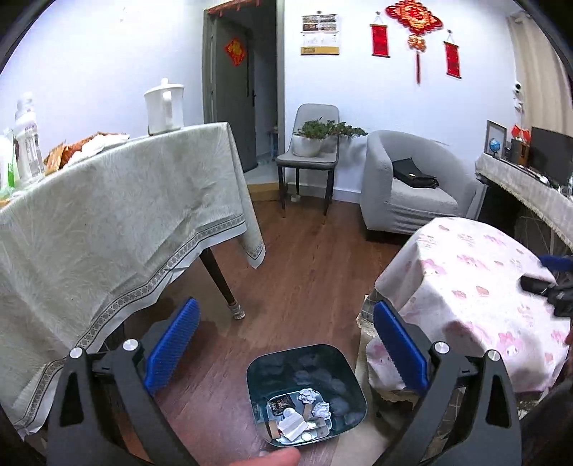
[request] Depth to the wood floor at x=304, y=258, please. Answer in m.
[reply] The wood floor at x=304, y=258 sits about 1.187 m away.
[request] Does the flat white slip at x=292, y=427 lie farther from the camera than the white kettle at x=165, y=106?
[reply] yes
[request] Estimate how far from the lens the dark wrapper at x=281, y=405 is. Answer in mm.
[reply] It's 520 mm away.
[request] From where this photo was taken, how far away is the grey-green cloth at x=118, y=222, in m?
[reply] Somewhere near 0.273 m.
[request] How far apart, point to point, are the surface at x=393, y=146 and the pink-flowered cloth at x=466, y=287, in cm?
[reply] I get 142.5 cm.
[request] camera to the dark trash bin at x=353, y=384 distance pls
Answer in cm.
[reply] Its depth is about 38.9 cm.
